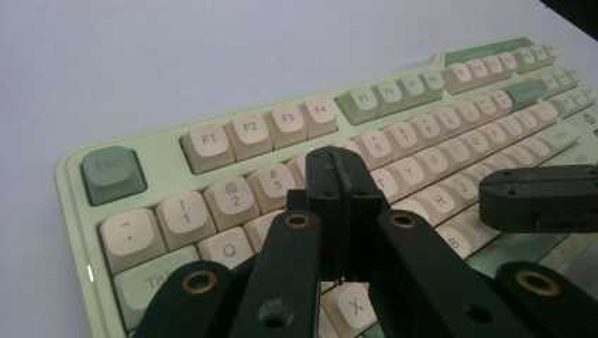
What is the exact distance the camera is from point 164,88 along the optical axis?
7.39 inches

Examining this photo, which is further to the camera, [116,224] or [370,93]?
[370,93]

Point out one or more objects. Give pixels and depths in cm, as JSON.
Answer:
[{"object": "keyboard", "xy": [425, 106], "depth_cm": 18.6}]

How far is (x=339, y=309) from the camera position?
109 mm

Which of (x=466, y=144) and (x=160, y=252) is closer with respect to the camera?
(x=160, y=252)

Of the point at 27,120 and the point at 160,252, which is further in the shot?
the point at 27,120

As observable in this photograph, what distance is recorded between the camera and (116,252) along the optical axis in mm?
98

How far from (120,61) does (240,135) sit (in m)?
0.119

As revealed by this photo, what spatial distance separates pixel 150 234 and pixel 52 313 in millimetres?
54

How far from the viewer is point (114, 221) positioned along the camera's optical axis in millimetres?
102

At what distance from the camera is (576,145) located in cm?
20.4

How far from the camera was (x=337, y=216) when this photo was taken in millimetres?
77

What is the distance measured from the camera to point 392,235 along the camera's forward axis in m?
0.067

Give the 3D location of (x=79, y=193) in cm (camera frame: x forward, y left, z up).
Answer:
(11.2, 8.1, -0.9)

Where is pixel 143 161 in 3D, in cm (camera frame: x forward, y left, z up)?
(12.4, 6.3, 0.3)

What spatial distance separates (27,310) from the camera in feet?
0.372

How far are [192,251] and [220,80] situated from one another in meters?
0.129

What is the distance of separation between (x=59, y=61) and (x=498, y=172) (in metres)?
0.242
